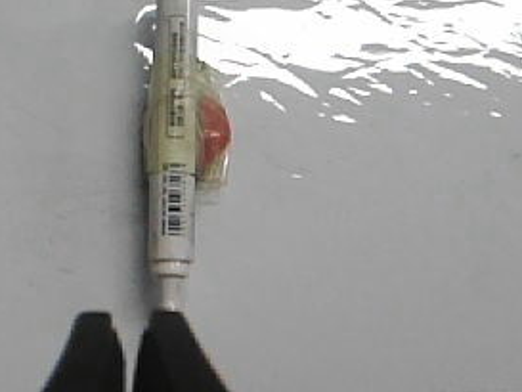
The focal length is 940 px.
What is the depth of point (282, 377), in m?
0.301
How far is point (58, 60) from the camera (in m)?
0.344
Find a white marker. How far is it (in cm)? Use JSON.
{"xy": [173, 144], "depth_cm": 30.5}
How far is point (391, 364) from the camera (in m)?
0.303
